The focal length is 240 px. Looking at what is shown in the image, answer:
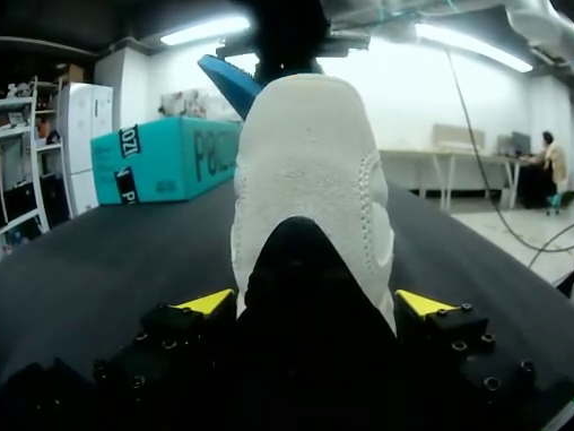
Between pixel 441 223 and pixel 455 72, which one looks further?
pixel 455 72

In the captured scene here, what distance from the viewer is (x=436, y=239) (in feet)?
0.697

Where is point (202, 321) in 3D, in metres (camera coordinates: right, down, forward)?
(-0.030, 0.037, 0.074)

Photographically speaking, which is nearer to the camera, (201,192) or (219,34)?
(201,192)

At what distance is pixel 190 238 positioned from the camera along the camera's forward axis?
0.256 meters

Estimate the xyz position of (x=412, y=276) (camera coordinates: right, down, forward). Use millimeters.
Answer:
(93, 47, 157)

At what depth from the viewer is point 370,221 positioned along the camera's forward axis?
0.289 feet

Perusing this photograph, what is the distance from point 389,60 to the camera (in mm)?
2521

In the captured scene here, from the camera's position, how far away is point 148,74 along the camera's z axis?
2865 millimetres

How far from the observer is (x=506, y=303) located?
10.2 cm

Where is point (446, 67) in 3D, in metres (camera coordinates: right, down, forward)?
(2.274, -2.176, 2.404)

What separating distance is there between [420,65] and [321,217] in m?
3.661

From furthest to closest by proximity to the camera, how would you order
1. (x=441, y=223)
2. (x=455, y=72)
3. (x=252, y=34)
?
(x=455, y=72) > (x=441, y=223) > (x=252, y=34)

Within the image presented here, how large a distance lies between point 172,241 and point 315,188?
0.216m

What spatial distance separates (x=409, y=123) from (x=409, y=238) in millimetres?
3169

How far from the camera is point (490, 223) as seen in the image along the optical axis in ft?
6.532

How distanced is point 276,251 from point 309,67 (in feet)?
0.522

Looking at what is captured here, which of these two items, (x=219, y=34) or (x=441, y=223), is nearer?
(x=441, y=223)

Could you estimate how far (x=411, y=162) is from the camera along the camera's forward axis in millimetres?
2883

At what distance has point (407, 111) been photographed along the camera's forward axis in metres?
2.682

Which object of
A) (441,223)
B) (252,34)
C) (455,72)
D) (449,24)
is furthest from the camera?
(455,72)

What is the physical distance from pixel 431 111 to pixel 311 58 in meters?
3.401

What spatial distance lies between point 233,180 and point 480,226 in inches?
102.45
